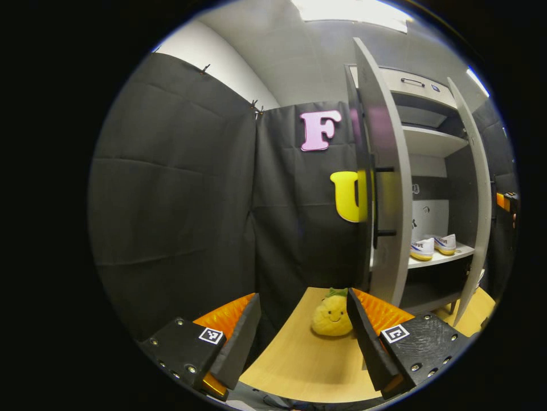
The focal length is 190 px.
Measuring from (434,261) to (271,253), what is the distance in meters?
1.045

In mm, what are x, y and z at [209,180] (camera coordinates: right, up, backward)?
(-386, 170, -1031)

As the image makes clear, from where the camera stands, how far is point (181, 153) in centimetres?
83.9

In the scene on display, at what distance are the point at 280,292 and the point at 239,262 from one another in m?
0.402

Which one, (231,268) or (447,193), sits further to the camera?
(231,268)

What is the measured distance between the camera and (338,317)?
1.677 feet

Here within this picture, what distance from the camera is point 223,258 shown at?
1.089m

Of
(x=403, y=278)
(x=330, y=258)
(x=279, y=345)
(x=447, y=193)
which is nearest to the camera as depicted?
(x=403, y=278)

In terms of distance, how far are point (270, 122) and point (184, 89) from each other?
0.832 metres

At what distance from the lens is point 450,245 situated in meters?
0.437

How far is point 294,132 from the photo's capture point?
1.298 meters

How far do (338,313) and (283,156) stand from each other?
1.183 m

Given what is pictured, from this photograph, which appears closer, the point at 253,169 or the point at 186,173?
the point at 186,173

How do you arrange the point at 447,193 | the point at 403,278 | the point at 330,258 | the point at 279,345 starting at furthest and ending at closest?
the point at 330,258
the point at 447,193
the point at 279,345
the point at 403,278

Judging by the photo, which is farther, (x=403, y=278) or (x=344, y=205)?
(x=344, y=205)

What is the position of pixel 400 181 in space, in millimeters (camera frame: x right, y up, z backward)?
(177, 39, -208)

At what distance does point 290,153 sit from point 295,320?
1.201m

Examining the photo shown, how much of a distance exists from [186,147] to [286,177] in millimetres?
723

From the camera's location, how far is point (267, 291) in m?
1.270

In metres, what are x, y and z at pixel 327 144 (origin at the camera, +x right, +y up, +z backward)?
(0.362, 0.485, -1.165)

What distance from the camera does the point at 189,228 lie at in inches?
35.07

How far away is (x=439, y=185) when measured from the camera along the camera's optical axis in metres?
0.686

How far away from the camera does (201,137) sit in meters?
0.952
